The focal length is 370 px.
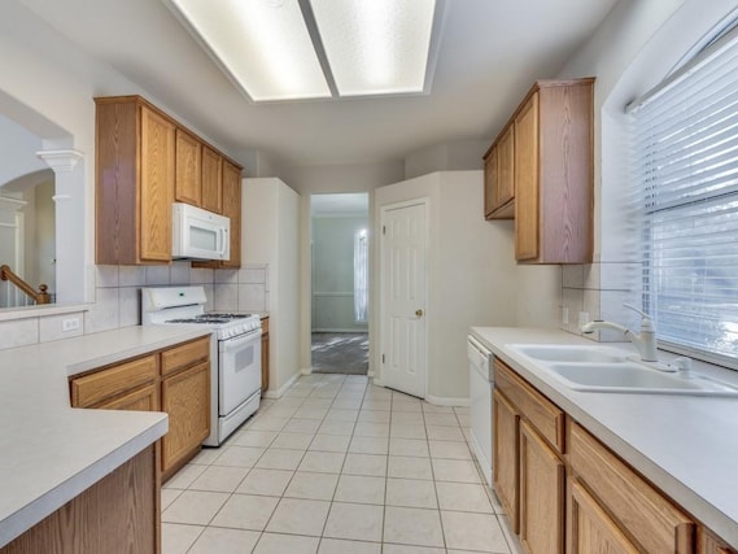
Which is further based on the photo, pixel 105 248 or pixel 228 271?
pixel 228 271

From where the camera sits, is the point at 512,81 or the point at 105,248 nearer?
the point at 105,248

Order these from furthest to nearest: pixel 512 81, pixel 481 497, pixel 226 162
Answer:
pixel 226 162 > pixel 512 81 > pixel 481 497

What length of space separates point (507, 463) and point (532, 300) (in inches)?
64.2

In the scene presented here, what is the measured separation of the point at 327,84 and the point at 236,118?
1.11m

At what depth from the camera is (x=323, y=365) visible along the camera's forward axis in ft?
16.5

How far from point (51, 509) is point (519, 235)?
2.49 m

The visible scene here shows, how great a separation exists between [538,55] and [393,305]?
8.04 ft

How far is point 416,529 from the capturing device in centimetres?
179

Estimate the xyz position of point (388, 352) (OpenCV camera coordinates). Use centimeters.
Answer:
(21, 82, 403)

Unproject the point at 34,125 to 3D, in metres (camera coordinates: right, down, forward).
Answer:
(-1.87, -0.85, 1.99)

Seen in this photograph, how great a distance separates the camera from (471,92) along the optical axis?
2.82 meters

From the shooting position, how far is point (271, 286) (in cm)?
366

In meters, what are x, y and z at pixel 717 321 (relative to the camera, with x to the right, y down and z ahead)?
(1.39, 0.18, 1.54)

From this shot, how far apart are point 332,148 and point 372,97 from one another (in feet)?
4.31

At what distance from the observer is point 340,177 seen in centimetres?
449

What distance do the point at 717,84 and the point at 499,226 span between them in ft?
6.43

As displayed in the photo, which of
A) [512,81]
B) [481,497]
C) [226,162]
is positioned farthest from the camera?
[226,162]

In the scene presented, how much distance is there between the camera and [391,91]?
262 cm

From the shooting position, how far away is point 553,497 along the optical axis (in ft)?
4.10

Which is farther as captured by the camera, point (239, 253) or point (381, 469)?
point (239, 253)

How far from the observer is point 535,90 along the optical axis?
2122mm

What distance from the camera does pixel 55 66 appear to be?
1991mm
